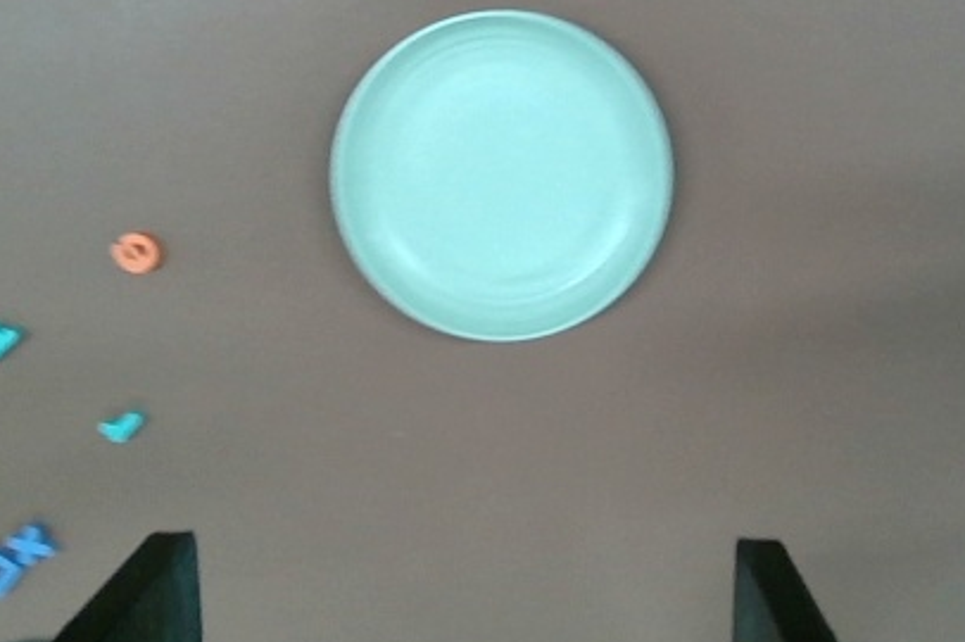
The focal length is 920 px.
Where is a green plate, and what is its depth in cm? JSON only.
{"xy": [500, 160], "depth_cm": 56.3}
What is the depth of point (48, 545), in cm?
62.6
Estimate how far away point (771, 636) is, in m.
0.125
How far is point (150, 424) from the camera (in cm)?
60.7
